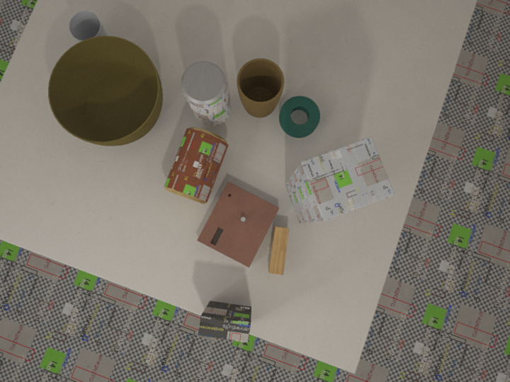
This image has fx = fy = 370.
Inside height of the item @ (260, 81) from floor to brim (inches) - 3.6 inches
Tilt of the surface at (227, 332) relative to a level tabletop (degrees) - 0°
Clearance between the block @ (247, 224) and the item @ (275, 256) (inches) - 0.3 inches
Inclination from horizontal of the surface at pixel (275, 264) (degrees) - 0°
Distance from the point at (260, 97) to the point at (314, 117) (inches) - 4.0 inches
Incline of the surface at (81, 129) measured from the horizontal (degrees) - 73°
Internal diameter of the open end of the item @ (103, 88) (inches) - 6.6 inches
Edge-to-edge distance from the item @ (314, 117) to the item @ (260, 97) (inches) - 0.3 inches
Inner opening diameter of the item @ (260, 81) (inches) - 2.6 inches
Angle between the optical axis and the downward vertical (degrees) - 6°
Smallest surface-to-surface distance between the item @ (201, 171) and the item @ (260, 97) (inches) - 2.5 inches
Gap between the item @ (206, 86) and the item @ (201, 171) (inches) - 0.9 inches
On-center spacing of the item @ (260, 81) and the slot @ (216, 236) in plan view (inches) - 9.8 inches
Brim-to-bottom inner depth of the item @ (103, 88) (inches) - 3.3 inches
